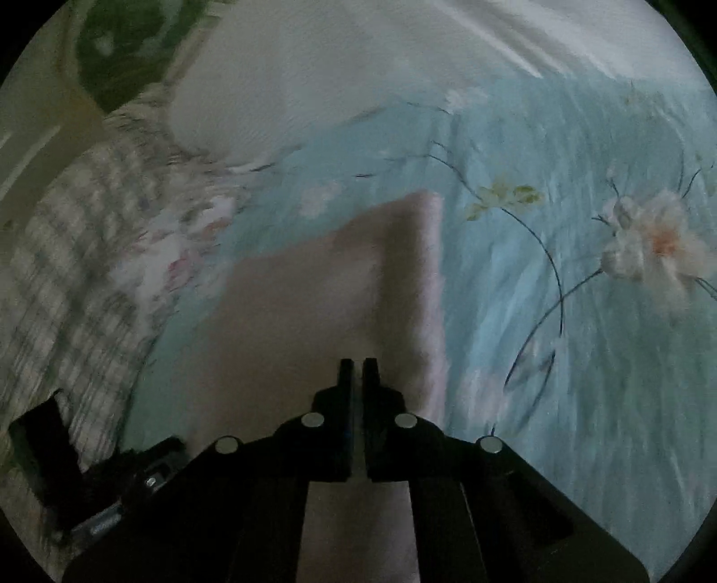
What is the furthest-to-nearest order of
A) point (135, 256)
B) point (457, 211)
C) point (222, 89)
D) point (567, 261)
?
point (135, 256) → point (222, 89) → point (457, 211) → point (567, 261)

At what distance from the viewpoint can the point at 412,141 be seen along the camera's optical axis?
0.293 m

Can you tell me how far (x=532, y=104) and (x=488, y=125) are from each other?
75 millimetres

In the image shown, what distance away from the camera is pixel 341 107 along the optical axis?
0.385m

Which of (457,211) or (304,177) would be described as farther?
(304,177)

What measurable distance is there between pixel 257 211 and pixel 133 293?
34.7 centimetres

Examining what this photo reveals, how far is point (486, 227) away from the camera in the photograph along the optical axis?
191mm

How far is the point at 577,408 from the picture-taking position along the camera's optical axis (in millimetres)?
100

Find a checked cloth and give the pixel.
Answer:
(67,268)

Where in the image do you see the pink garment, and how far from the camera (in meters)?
(313, 305), 0.169 meters

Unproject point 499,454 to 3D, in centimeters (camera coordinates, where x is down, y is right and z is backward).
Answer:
(4.5, 4.1, -6.1)

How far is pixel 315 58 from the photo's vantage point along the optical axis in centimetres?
30.7

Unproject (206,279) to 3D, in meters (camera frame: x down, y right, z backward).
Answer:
(-0.030, -0.276, -0.463)

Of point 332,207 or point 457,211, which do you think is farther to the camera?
point 332,207

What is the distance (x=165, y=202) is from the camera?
0.548m

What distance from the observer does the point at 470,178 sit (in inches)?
8.77

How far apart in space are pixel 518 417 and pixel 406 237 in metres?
0.118

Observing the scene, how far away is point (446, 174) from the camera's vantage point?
241 millimetres
